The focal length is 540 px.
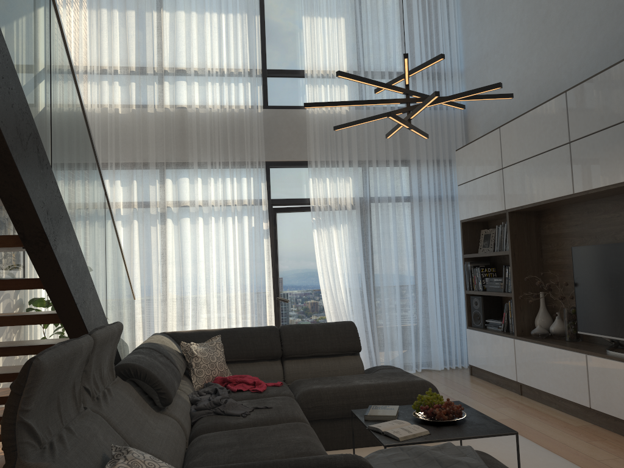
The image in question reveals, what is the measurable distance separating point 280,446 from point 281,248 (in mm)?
4124

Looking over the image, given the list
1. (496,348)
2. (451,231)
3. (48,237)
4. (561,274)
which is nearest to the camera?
(48,237)

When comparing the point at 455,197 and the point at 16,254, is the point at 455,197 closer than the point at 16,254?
No

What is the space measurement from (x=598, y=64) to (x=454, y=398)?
3047 millimetres

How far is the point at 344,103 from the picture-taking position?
310 centimetres

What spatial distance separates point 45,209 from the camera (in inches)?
81.6

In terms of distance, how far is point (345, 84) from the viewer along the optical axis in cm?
637

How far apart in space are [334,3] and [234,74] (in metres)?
1.47

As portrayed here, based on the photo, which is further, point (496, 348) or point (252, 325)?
point (252, 325)

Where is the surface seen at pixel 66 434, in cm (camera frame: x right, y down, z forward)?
(-81, 66, 179)

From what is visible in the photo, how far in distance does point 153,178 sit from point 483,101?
3756mm

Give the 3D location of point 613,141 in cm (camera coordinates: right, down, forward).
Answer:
(202, -62, 361)

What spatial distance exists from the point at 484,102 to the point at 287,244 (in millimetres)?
2771

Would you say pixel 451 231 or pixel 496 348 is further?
pixel 451 231

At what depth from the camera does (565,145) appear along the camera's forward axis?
412 cm

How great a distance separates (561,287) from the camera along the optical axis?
187 inches

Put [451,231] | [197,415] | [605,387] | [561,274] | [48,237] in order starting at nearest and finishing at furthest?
[48,237]
[197,415]
[605,387]
[561,274]
[451,231]

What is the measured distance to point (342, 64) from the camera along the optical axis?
6229mm

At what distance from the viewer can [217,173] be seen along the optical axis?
5.95m

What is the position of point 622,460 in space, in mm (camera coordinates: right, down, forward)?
(1838, 1344, 3199)

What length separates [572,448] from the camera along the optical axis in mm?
3442

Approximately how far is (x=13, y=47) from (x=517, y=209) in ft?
13.6

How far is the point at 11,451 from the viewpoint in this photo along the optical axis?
148 cm
